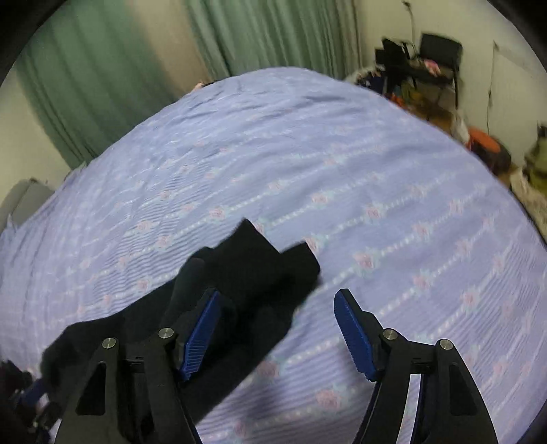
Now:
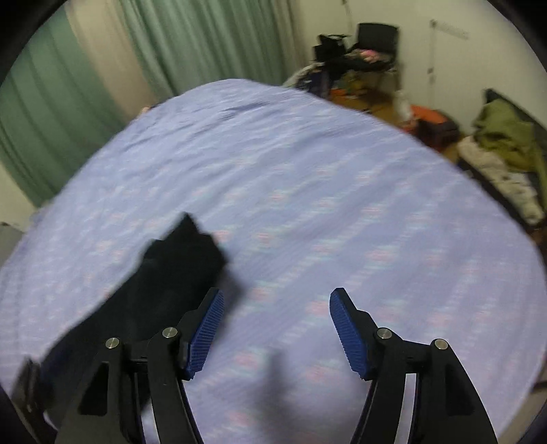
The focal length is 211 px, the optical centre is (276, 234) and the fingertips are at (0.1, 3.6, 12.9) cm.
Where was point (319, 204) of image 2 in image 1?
[417, 229]
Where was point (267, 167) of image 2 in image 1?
[359, 173]
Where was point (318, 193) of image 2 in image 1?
[415, 215]
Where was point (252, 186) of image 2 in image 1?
[344, 191]
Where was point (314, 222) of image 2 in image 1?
[412, 250]
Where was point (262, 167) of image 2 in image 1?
[353, 171]
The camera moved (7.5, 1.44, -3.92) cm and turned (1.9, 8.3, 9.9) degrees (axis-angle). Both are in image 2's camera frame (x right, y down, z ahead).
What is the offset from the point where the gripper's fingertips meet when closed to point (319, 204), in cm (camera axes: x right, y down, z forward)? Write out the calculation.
In image 1: (417, 229)
Lens distortion: too large to triangulate
Estimated depth ≈ 27.0 cm
Right of the camera = (x − centre x) × depth / focal length = (319 − 276) × 27.0 / 211 = 5.5 cm
Down from the camera = (y − centre y) × depth / focal length = (204 − 234) × 27.0 / 211 = -3.8 cm
From the fingertips = (right, down, depth) − fingertips = (5.5, -3.8, 27.0) − (0.1, 3.6, 12.9) = (5.4, -7.4, 14.1) cm
Between the fingers? no
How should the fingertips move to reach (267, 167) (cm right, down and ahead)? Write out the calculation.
In image 1: (359, 173)
Lens distortion: too large to triangulate
Estimated depth ≈ 32.9 cm
Right of the camera ≈ -1.4 cm
Down from the camera ≈ -10.8 cm
From the fingertips = (right, down, depth) − fingertips = (-1.4, -10.8, 32.9) − (0.1, 3.6, 12.9) = (-1.5, -14.4, 20.0) cm
Between the fingers? no
